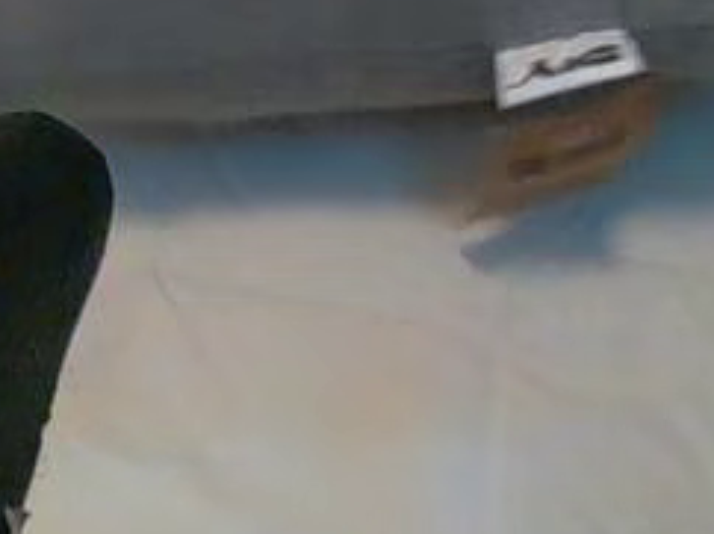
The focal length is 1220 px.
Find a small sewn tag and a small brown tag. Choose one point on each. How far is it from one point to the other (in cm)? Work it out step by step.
Small sewn tag: pixel (606, 57), depth ≈ 25.0 cm
Small brown tag: pixel (573, 146), depth ≈ 27.6 cm
Offset in the image plane ≈ 2.0 cm
Depth offset = 27.6 − 25.0 = 2.6 cm
Total distance = √(offset in the image plane² + depth offset²) = √(2.0² + 2.6²) = 3.3 cm
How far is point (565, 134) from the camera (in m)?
0.272
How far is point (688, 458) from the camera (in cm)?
28.1
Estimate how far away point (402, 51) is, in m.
0.259
